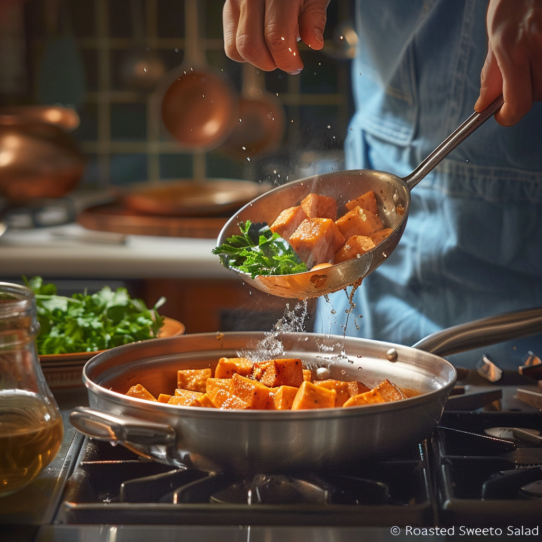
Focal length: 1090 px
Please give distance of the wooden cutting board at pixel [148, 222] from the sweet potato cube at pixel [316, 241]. 911 millimeters
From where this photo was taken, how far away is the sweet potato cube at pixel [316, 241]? 902 millimeters
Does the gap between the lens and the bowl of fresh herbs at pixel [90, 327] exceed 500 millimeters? yes
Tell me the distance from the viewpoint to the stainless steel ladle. 963 millimeters
